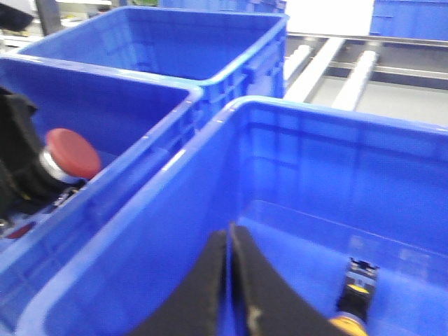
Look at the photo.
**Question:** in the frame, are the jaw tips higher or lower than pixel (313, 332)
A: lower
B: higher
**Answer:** B

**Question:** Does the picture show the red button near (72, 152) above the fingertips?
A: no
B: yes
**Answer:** B

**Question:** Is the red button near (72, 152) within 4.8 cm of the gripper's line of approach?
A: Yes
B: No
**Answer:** B

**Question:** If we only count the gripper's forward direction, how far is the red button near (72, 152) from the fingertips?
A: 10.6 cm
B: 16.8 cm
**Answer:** A

